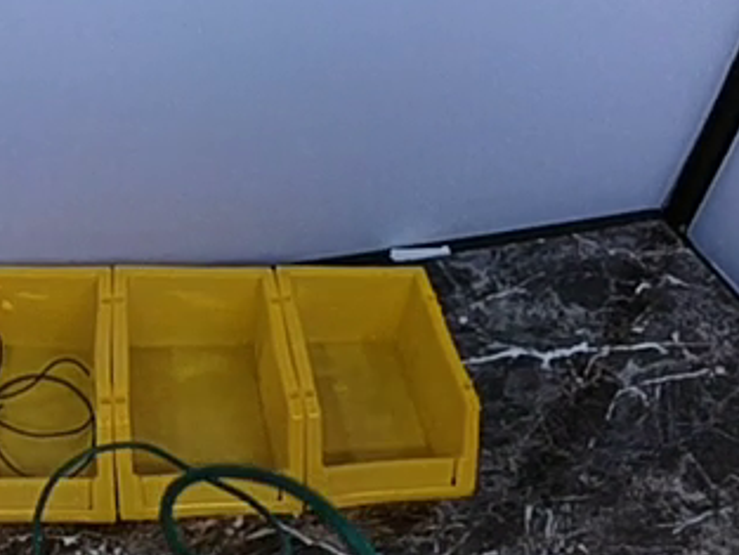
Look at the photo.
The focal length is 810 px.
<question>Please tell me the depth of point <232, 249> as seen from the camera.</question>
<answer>About 71.9 cm</answer>
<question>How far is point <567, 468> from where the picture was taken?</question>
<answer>About 61.6 cm</answer>
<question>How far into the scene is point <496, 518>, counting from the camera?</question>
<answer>About 56.9 cm</answer>
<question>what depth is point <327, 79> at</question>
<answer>About 63.6 cm</answer>
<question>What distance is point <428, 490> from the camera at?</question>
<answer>About 54.1 cm</answer>
